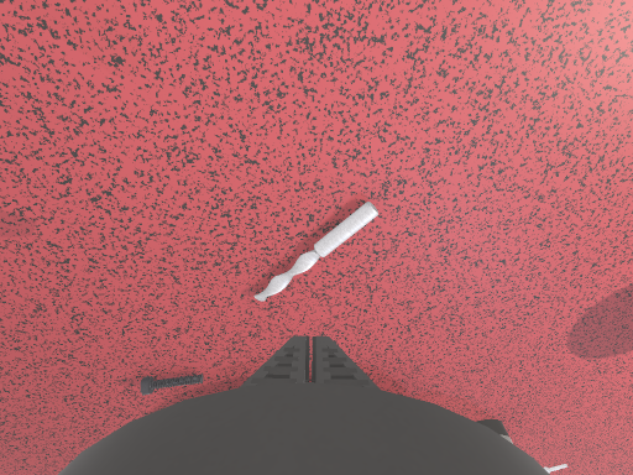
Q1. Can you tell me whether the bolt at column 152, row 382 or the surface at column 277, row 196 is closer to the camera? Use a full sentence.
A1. For the bolt at column 152, row 382 versus the surface at column 277, row 196, closer to the camera is the surface at column 277, row 196.

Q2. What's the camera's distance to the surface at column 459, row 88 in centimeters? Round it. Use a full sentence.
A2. Looking through the camera, the surface at column 459, row 88 is about 16 cm away.

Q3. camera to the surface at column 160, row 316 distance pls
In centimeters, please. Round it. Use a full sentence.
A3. In this image, the depth of the surface at column 160, row 316 is roughly 22 cm.

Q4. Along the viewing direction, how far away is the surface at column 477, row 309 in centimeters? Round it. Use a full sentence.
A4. The camera sees the surface at column 477, row 309 at a depth of 25 cm.

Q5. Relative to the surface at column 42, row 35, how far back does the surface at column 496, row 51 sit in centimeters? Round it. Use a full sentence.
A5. Compared with the surface at column 42, row 35, the surface at column 496, row 51 is farther from the lens by 2 cm.

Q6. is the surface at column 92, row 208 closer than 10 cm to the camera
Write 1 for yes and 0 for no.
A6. 0

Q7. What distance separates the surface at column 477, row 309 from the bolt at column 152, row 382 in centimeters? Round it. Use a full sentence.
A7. The surface at column 477, row 309 and the bolt at column 152, row 382 are 23 cm apart.

